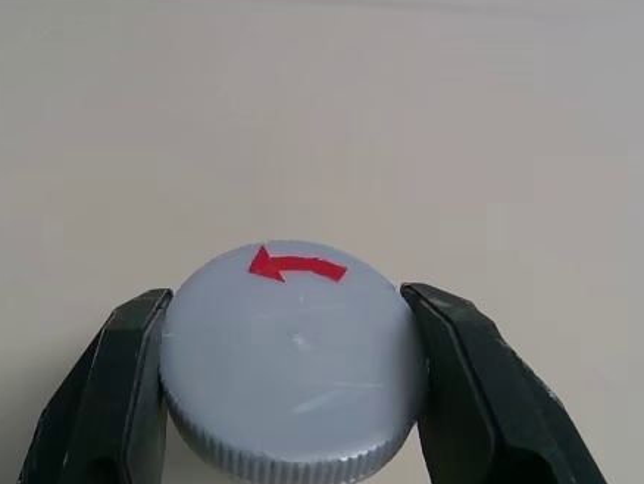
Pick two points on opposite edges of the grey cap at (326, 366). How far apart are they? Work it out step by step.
Real size ≈ 4.8 cm
Edge pixels: (162, 366), (422, 366)
Apparent size = 422 - 162 = 260 px
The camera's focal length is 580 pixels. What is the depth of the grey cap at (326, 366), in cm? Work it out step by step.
Distance from the camera = focal length · real size / apparent size = 580 · 4.8 / 260 = 10.7 cm
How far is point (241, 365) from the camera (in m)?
0.10
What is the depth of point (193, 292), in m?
0.12
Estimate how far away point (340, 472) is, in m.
0.10
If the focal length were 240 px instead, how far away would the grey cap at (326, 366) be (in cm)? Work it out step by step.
Distance from the camera = focal length · real size / apparent size = 240 · 4.8 / 260 = 4.4 cm
